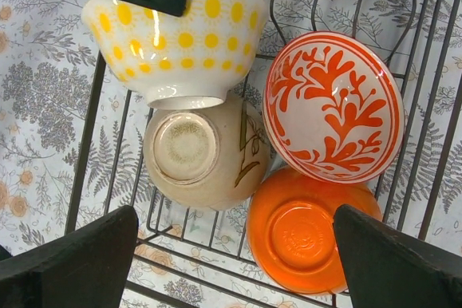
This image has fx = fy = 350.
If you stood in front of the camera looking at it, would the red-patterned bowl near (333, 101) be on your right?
no
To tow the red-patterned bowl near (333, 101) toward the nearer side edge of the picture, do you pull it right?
yes
